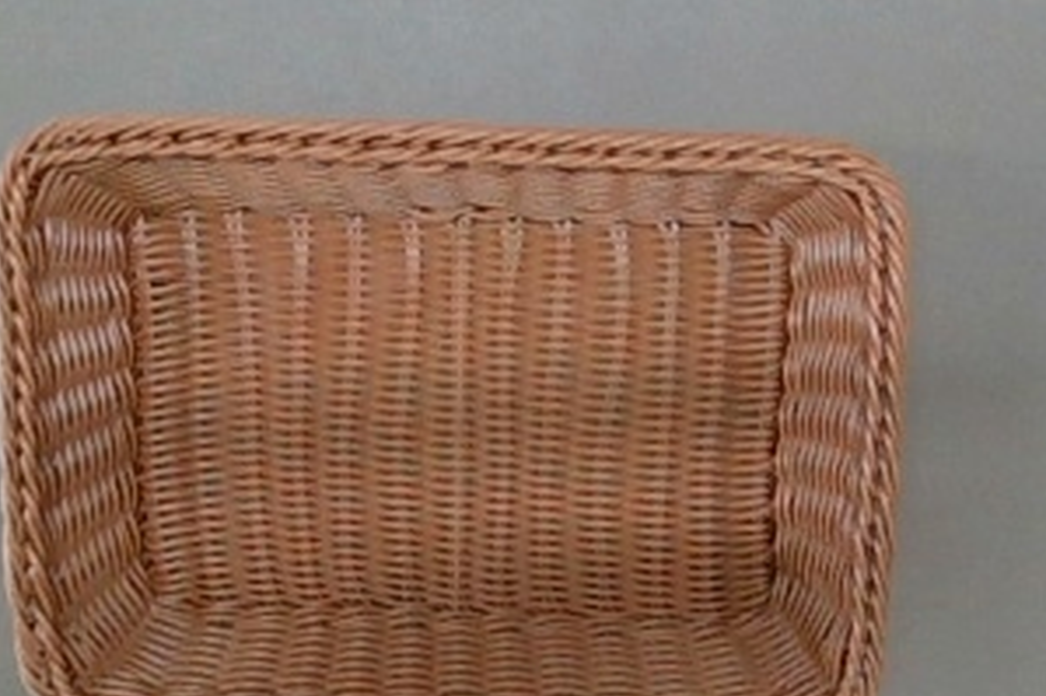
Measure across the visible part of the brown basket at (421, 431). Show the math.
True size ≈ 33.8 cm
Edges: (2, 423), (894, 447)
Apparent size = √((894 − 2)² + (447 − 423)²) = 892 px
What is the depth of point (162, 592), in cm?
58.6
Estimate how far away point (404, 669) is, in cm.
55.7
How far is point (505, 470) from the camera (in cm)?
57.8
